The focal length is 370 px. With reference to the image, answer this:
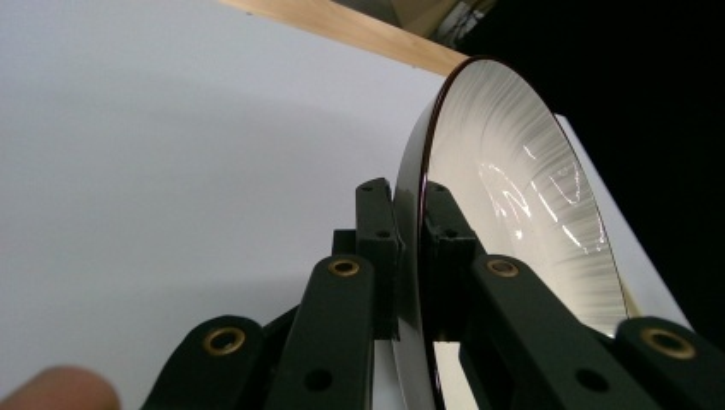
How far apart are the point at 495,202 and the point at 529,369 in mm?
147

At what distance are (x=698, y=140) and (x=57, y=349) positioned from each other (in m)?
0.947

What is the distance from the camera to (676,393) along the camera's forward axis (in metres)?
0.050

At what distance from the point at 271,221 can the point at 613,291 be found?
0.649 feet

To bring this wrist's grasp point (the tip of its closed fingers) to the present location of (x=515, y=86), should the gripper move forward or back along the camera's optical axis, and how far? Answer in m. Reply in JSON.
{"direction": "forward", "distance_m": 0.065}

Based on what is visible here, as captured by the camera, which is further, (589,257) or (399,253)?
(589,257)

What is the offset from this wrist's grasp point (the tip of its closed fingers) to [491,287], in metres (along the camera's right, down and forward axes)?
(0.013, 0.013, -0.045)

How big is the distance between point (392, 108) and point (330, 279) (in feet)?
1.041

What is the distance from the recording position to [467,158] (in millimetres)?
178

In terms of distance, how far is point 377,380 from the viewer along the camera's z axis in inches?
8.78

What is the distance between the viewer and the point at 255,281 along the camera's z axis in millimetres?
208

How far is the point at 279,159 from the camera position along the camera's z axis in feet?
0.846

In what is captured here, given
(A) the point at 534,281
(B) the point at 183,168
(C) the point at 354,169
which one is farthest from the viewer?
(C) the point at 354,169

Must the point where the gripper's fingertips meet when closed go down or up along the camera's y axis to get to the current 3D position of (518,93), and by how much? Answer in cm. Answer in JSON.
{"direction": "up", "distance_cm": 5.6}

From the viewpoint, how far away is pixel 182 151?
21.9cm

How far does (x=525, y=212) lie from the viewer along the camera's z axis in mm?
197

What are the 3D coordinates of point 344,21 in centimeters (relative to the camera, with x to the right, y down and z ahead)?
(-2.1, -21.7, 43.5)

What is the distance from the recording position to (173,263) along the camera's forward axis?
0.188 m

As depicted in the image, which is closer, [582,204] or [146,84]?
[582,204]

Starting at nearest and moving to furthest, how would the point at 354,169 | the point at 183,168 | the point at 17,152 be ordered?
the point at 17,152 → the point at 183,168 → the point at 354,169

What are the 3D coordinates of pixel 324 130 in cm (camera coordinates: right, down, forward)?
(-3.1, -6.0, 29.7)

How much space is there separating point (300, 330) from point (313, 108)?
0.869ft

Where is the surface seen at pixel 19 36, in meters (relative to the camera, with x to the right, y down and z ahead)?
(-0.182, -0.089, 0.196)

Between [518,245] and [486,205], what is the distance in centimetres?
3.1

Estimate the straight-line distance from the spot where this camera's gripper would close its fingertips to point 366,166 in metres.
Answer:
0.198

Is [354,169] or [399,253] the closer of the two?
[399,253]

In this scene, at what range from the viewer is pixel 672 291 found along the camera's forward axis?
1.925 feet
